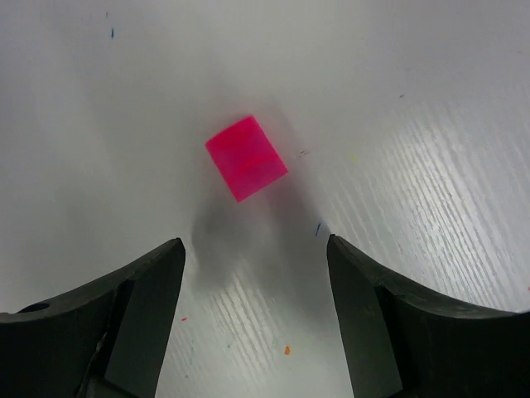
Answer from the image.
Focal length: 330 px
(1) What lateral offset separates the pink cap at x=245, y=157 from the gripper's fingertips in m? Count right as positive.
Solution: -0.004
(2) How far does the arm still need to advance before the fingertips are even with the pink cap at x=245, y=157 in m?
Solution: 0.026
